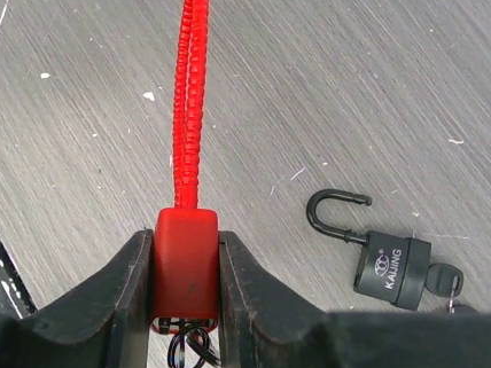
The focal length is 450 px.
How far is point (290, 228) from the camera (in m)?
0.395
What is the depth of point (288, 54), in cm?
41.2
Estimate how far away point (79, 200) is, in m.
0.419
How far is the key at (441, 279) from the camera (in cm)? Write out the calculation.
Physical size: about 3.0 cm
Opposite edges: (426, 276), (461, 285)
Apparent size = sqrt((461 - 426)^2 + (285 - 276)^2) = 36 px
Distance = focal length * physical size / apparent size = 450 * 3.0 / 36 = 37.5 cm
